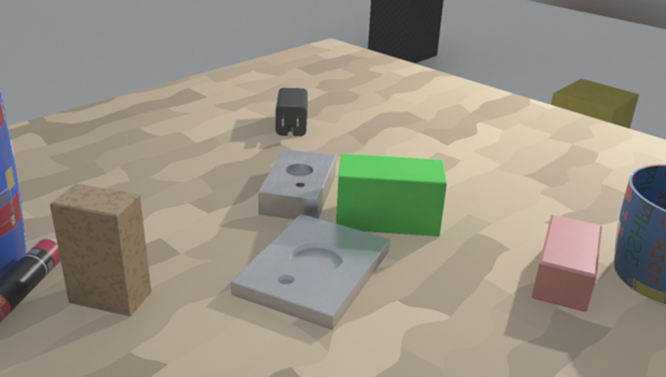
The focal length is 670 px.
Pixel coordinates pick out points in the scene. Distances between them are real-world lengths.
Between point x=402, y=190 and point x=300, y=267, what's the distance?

about 8.9 centimetres

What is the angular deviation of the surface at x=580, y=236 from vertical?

about 90 deg

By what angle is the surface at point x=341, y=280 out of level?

about 0 deg

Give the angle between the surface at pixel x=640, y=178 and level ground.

about 90 deg

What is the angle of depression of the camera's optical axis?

about 29 deg

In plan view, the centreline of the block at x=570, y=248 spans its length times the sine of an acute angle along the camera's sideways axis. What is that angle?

about 21 deg

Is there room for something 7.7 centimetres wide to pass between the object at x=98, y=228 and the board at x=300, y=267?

no

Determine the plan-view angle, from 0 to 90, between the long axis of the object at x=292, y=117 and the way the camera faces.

about 2 deg

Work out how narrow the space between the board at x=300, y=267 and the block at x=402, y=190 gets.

about 0.6 centimetres

